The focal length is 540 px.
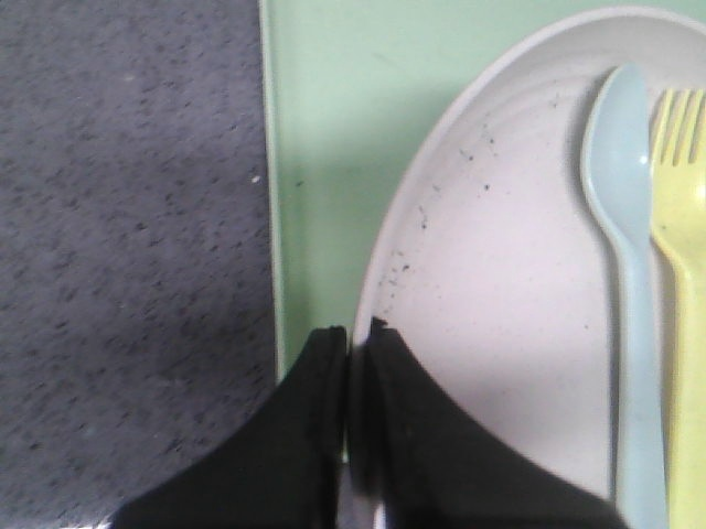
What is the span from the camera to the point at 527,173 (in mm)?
169

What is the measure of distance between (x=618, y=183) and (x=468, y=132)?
0.062 metres

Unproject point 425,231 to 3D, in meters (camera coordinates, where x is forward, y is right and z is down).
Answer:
(0.152, 0.020, -0.002)

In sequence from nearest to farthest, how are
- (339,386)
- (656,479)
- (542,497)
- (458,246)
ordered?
(542,497), (339,386), (458,246), (656,479)

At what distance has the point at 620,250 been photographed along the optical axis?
181 mm

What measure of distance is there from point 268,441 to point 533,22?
293mm

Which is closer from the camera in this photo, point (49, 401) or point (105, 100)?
point (49, 401)

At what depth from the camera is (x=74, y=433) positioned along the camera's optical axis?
0.675 feet

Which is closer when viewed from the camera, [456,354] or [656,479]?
[456,354]

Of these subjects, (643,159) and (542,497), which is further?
(643,159)

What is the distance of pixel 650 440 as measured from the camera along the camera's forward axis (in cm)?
18.1

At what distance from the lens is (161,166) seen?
0.777 feet

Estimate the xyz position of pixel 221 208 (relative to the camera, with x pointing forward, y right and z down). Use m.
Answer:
(0.239, -0.059, -0.014)

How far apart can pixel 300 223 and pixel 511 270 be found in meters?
0.108

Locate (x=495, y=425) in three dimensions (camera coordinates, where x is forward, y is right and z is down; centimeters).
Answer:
(16.4, 4.3, 5.6)

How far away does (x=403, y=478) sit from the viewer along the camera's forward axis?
69 millimetres

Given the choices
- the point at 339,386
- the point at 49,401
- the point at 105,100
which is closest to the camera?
the point at 339,386

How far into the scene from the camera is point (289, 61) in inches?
10.31

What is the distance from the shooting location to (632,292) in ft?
0.595

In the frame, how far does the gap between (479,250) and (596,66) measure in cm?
7.2

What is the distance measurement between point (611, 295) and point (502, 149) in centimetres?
6.5

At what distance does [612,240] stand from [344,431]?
0.393 feet

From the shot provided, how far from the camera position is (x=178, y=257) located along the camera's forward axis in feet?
0.753
